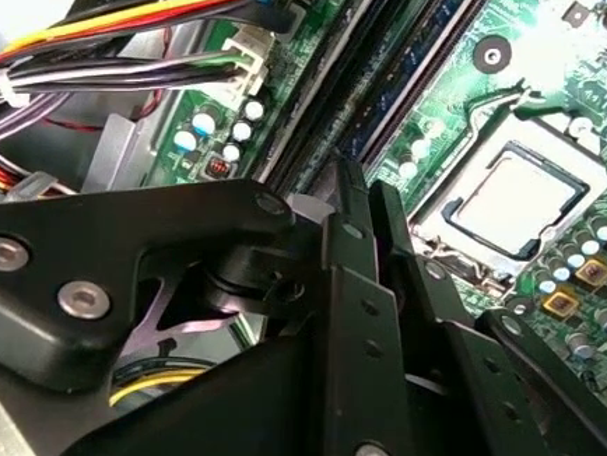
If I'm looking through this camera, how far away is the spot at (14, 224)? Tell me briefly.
It's roughly 0.081m from the lens.
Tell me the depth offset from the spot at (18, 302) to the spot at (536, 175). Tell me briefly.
0.118m farther.
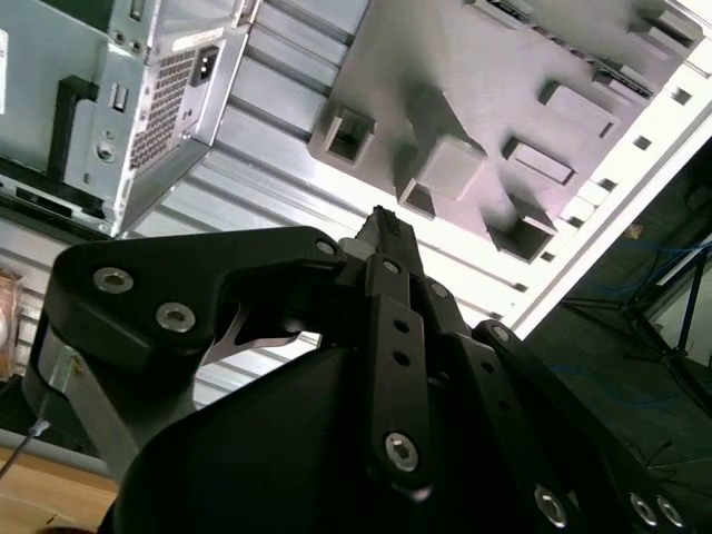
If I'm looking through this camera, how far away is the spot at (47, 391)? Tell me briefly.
It's roughly 0.083m from the lens.
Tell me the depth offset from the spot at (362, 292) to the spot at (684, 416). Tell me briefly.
1.540m farther.
